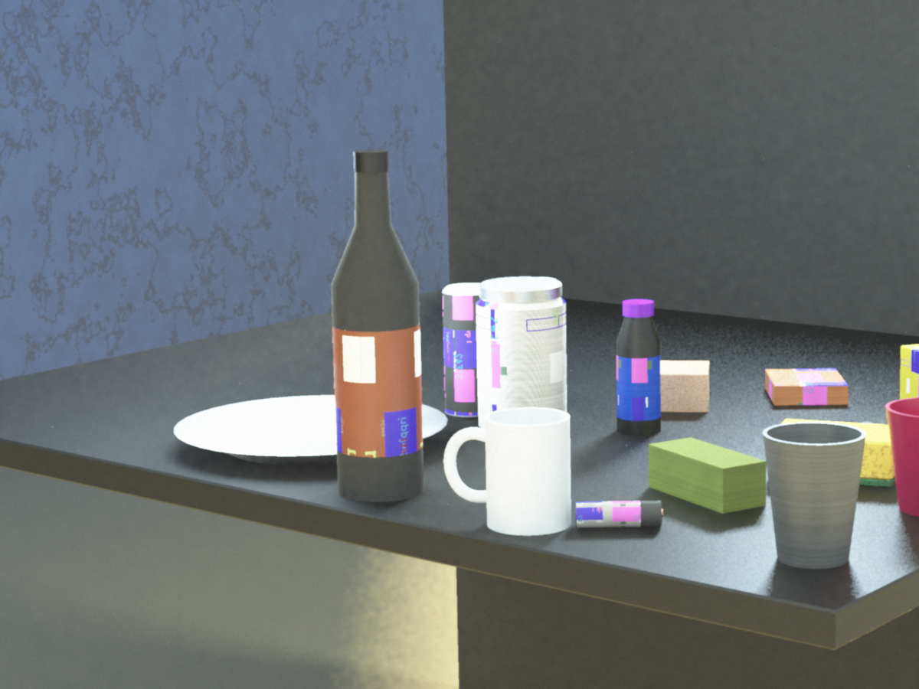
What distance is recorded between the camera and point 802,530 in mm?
1567

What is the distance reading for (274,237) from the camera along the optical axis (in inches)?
228.51

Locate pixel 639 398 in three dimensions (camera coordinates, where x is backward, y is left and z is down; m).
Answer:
(-2.016, -0.176, 0.053)

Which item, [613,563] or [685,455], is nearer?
[613,563]

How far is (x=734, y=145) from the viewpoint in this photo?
2.640 metres

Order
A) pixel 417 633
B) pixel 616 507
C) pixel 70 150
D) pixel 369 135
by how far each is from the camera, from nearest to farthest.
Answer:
pixel 616 507, pixel 417 633, pixel 70 150, pixel 369 135

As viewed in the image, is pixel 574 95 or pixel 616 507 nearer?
pixel 616 507

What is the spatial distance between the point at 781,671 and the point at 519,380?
0.890m

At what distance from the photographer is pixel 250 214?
5687 mm

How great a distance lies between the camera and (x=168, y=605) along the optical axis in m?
3.549

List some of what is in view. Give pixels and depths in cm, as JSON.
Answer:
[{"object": "box", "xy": [806, 386], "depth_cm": 213.8}, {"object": "can", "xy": [460, 350], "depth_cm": 209.4}]

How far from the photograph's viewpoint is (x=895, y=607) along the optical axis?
5.057ft

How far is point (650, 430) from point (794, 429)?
0.416m

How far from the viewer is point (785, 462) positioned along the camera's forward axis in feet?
5.116

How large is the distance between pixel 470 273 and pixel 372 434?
1188 millimetres

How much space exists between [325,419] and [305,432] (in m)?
0.047

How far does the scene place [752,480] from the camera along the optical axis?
68.74 inches

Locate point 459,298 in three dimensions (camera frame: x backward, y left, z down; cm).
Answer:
(-208.5, 0.0, -4.6)
